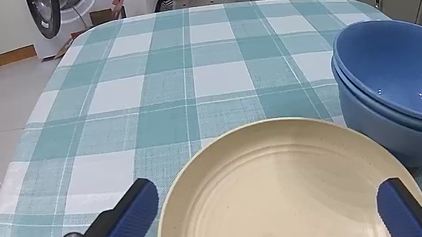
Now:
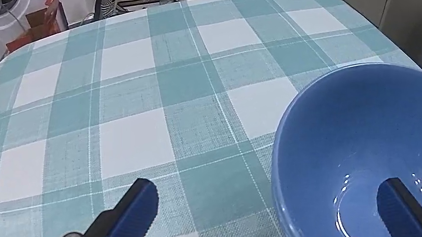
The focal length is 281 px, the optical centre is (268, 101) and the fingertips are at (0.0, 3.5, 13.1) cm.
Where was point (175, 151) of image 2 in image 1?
[255, 83]
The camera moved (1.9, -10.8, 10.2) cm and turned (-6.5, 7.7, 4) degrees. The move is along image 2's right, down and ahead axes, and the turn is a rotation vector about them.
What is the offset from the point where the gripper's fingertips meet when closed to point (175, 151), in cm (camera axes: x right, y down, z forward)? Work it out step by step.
In image 1: (255, 83)
Lens distortion: small
Without the rotation = (255, 83) rotated by (6.5, -7.7, -4) degrees = (214, 52)
Disparity in y = 52 - 151 = -99 px
Pixels from centre = 52 - 101 = -49 px
Depth = (focal length * move down - pixels from centre * move ahead) / disparity = (281 * (-10.8) - (-49) * 10.2) / (-99) = (-3034.8 - (-499.8)) / (-99) = -2535 / (-99) = 25.6 cm
Right of the camera: about -8.9 cm
Down from the camera: about 4.8 cm
Offset = (right, down, depth) - fingertips = (-8.9, 4.8, 25.6) - (0.0, 3.5, 13.1) = (-8.9, 1.3, 12.5) cm
Between the fingers? no
